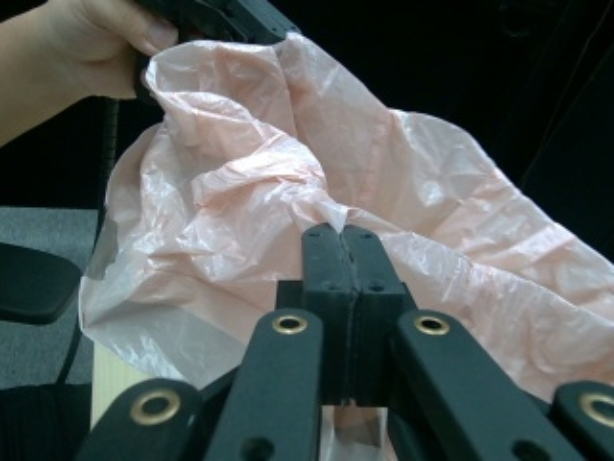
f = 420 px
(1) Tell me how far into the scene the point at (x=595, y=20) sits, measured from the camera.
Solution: about 1.344 meters
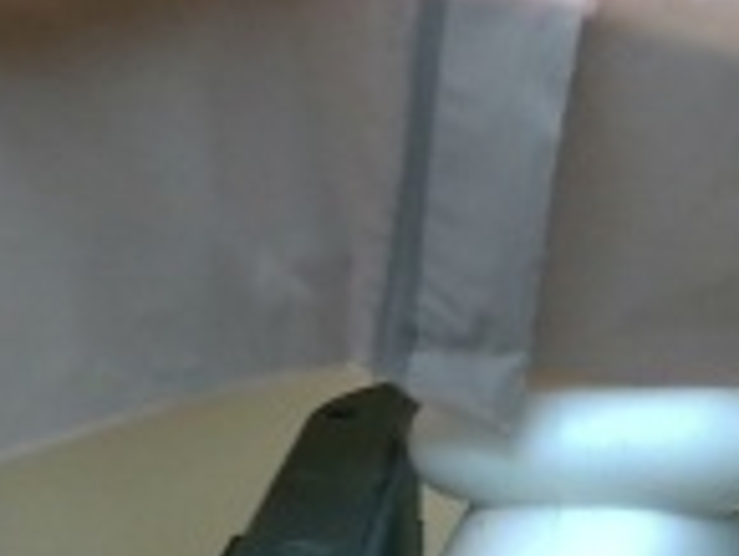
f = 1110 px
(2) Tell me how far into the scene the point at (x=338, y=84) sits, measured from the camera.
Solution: about 0.075 meters
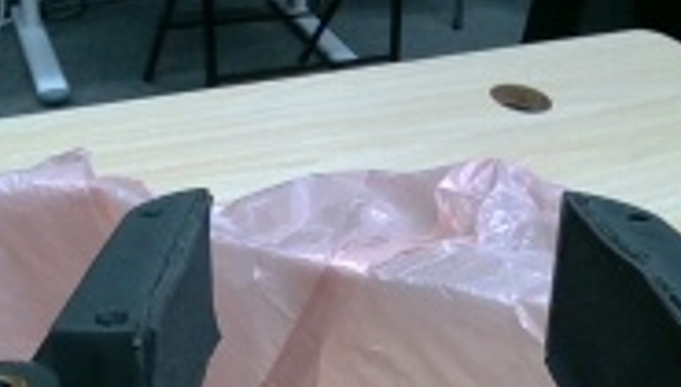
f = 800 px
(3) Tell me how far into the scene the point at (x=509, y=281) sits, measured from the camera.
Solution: about 0.162 meters
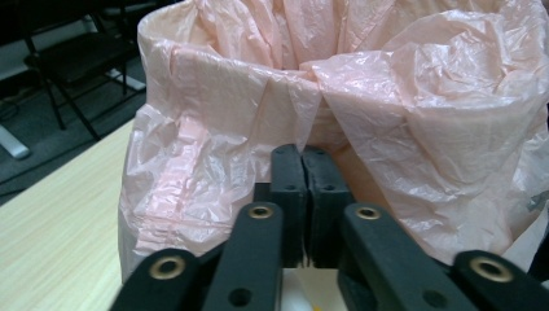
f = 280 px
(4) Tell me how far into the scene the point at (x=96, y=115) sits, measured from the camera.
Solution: about 1.671 meters
